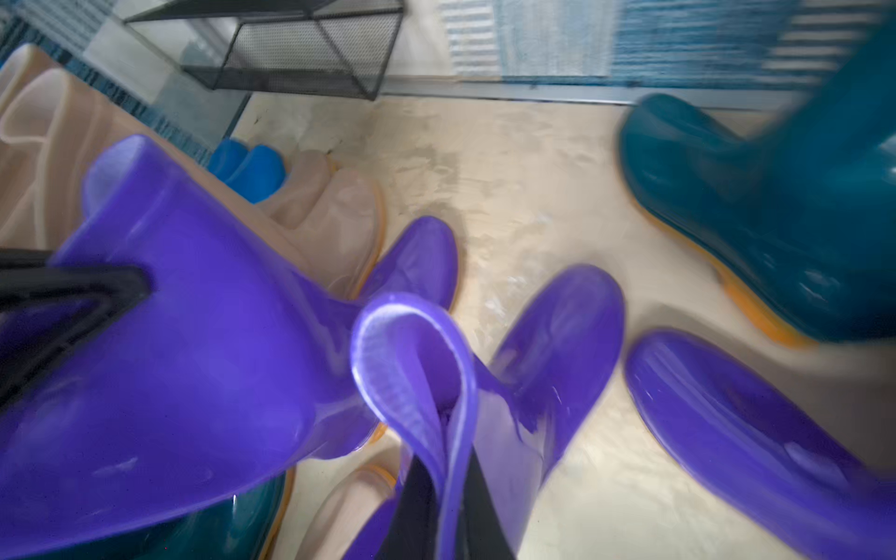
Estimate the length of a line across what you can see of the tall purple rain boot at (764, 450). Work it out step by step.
Real size ≈ 7.3 cm
Edge pixels: (726, 500), (798, 409)
Size in the image = sqrt((798 - 726)^2 + (500 - 409)^2) = 116 px
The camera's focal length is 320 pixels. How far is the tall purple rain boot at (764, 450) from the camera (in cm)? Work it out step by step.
Depth = focal length * real size / size in the image = 320 * 7.3 / 116 = 20.1 cm
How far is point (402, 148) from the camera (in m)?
0.44
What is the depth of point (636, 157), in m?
0.29
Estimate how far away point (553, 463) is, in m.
0.26
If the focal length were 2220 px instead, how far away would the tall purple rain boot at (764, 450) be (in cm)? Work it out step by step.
Depth = focal length * real size / size in the image = 2220 * 7.3 / 116 = 139.7 cm
